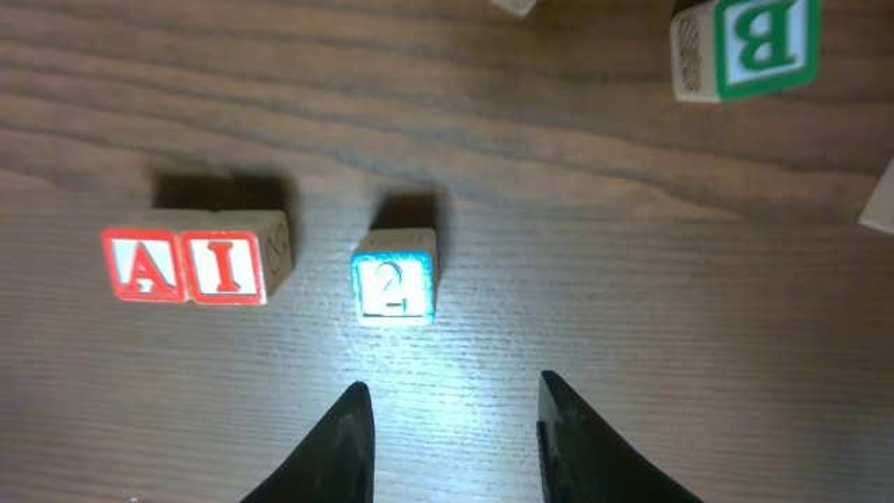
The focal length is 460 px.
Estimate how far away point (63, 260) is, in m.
0.205
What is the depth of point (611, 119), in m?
0.175
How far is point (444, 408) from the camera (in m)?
0.222
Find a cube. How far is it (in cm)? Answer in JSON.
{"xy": [238, 246], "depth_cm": 16.6}
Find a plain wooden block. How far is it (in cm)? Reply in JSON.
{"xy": [876, 217], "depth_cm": 17.6}
